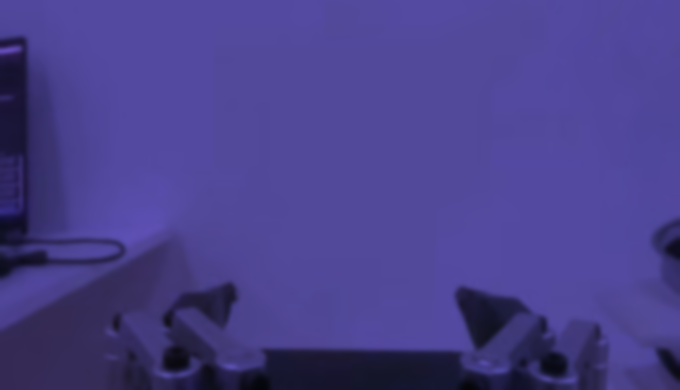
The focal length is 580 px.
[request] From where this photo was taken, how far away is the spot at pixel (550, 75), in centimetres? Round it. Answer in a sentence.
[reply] The camera is 64 cm from the spot at pixel (550, 75).
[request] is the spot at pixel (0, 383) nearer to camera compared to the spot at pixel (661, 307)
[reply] no
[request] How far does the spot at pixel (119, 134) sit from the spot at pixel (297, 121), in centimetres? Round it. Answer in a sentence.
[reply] They're about 23 cm apart.
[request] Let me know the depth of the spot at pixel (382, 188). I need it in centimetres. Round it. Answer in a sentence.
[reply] It's about 68 cm away.
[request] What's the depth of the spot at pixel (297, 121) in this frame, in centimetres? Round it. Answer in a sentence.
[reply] Its depth is about 69 cm.
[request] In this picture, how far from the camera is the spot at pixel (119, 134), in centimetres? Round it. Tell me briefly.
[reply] Around 72 cm.
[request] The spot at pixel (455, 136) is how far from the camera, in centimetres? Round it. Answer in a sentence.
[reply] It's about 66 cm away.
